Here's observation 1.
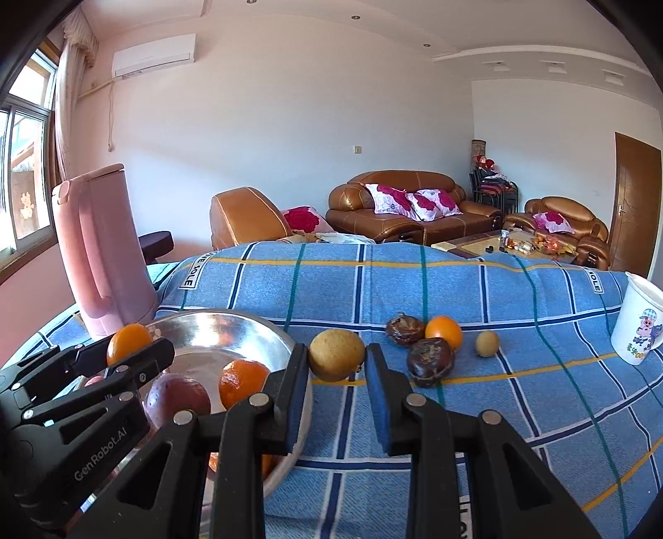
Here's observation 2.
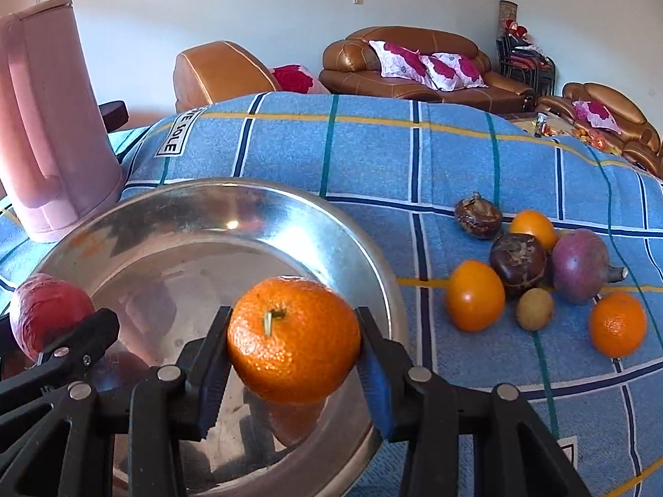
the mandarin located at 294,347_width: 4.3cm.
